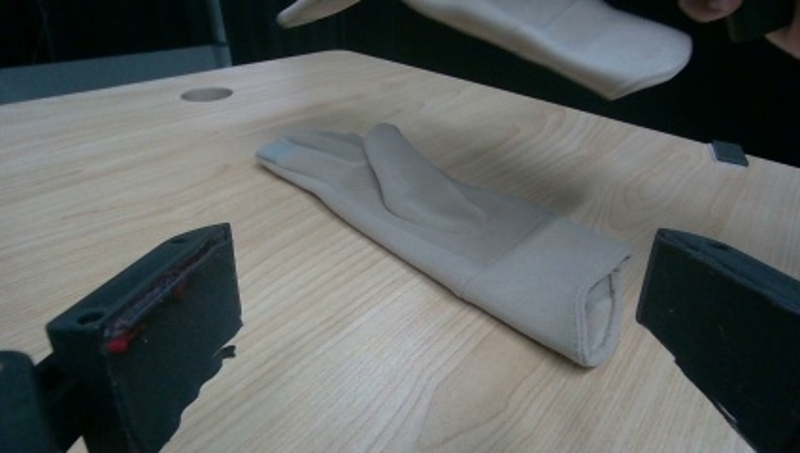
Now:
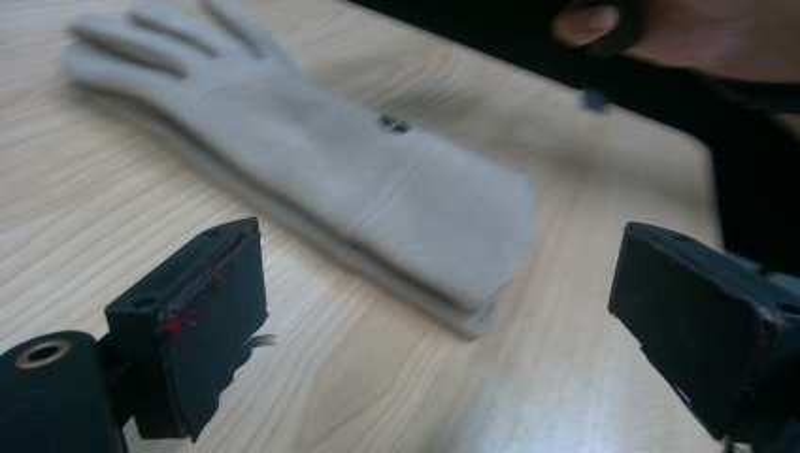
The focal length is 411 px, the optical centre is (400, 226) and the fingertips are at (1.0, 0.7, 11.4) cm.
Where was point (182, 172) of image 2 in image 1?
[330, 222]
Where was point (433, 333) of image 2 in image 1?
[547, 362]
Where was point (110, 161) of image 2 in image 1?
[279, 213]
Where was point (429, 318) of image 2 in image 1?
[543, 348]
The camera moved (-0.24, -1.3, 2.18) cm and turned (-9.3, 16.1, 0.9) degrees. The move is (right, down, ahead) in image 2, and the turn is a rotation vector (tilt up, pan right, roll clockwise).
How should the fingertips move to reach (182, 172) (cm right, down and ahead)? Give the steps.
Match in image 1: (330, 222)
Lens distortion: small
With the camera's turn undone = (330, 222) rotated by (9.3, -16.1, -0.9) degrees = (199, 153)
Shift in y = 153 - 172 = -19 px
Pixels from centre = 153 - 226 = -73 px
Depth = (focal length × move down - pixels from centre × move ahead) / shift = (411 × (-1.3) - (-73) × 2.18) / (-19) = (-534.3 - (-159.14)) / (-19) = -375.16 / (-19) = 19.7 cm
Right of the camera = (x - centre x) × depth / focal length = (182 - 400) × 19.7 / 411 = -10.4 cm
Down from the camera = (y - centre y) × depth / focal length = (172 - 226) × 19.7 / 411 = -2.6 cm
Offset = (right, down, depth) - fingertips = (-10.4, -2.6, 19.7) - (1.0, 0.7, 11.4) = (-11.4, -3.3, 8.3) cm
Would closing now pinch that exact spot? no
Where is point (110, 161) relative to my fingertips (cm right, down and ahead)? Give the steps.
Match in image 1: (279, 213)
Lens distortion: small, but there's too little parallax to triangulate reliably
Estimated depth ≈ 18.5 cm
Right of the camera ≈ -13.2 cm
Down from the camera ≈ -3.0 cm
Offset = (right, down, depth) - fingertips = (-13.2, -3.0, 18.5) - (1.0, 0.7, 11.4) = (-14.2, -3.7, 7.1) cm
Would closing now pinch that exact spot? no
